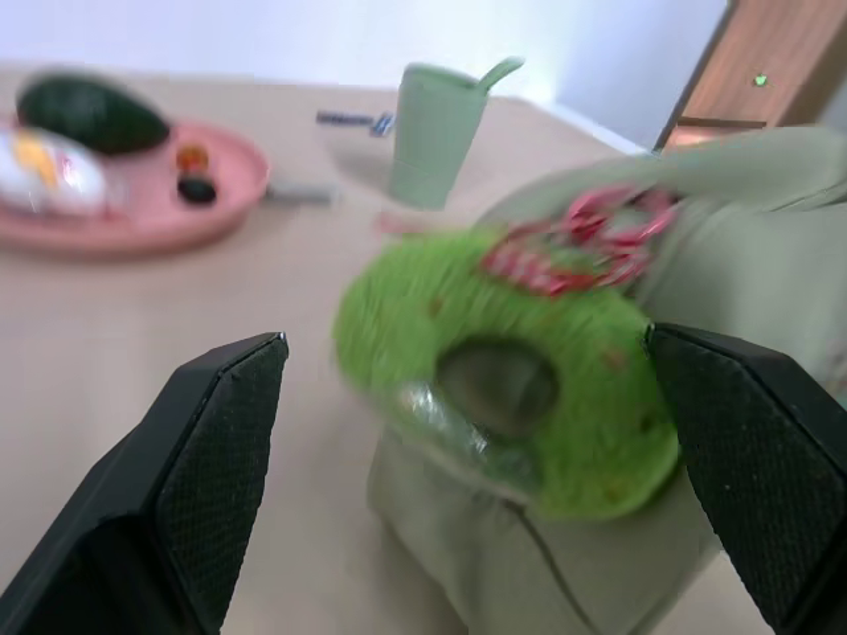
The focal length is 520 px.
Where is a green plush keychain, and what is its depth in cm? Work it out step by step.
Location: (522, 386)
Edge pixels: (396, 245), (649, 498)
Apparent span = sqrt((649 - 396)^2 + (498 - 245)^2) = 358 px
Actual span ≈ 8.0 cm
Distance = focal length * actual span / apparent span = 520 * 8.0 / 358 = 11.6 cm
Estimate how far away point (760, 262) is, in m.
0.113
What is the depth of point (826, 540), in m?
0.060
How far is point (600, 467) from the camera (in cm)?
10.8
